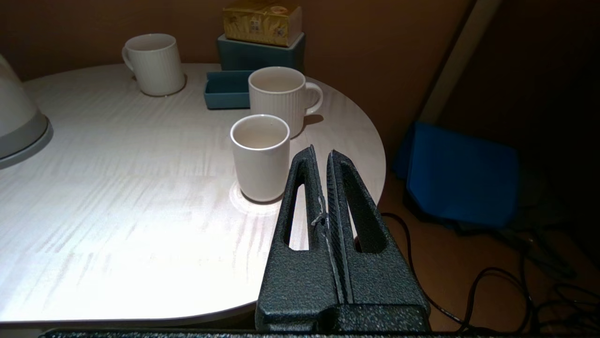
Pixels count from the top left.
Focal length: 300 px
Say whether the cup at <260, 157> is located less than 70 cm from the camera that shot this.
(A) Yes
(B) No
(A)

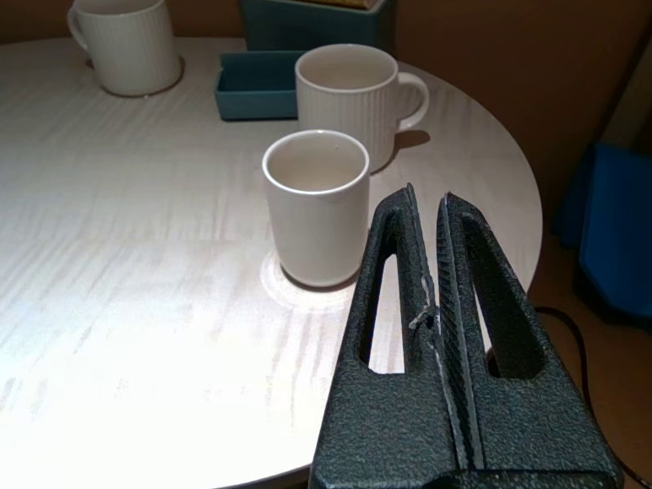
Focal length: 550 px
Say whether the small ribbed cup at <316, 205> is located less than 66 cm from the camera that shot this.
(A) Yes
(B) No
(A)

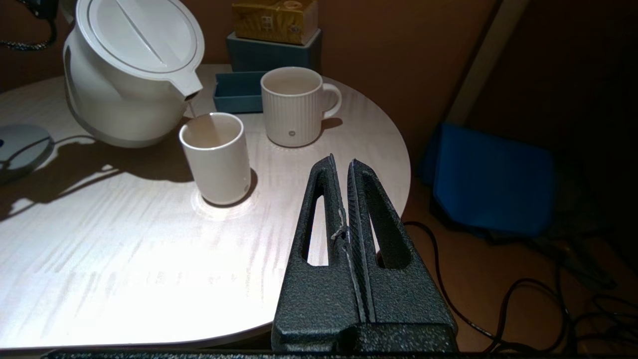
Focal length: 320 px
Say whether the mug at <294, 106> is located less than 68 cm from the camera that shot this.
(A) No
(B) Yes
(B)

